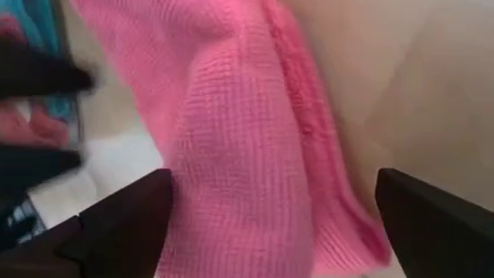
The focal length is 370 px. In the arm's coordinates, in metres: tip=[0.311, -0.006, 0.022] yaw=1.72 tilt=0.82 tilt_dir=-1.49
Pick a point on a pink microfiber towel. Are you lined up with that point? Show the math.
Pink microfiber towel: at (226, 107)
Going straight down, the gripper lands at: (280, 182)
Gap right in the image ≈ -0.007 m
Gap up in the image ≈ 0.024 m
Image right, in the arm's axes = (cos(yaw), sin(yaw)) = (cos(1.72), sin(1.72)) = (-0.149, 0.989)
Image up, in the arm's axes = (-sin(yaw), cos(yaw)) = (-0.989, -0.149)
Move = gap right × image right + gap up × image up = -0.007 × (-0.149, 0.989) + 0.024 × (-0.989, -0.149) = (-0.023, -0.010) m
New position = tip + move = (0.311, -0.006) + (-0.023, -0.010) = (0.288, -0.016) m
Length of the move = √((-0.023)² + (-0.010)²) = 0.025 m
Lined up (within 0.02 m)? 0.025 ≥ 0.02, so no
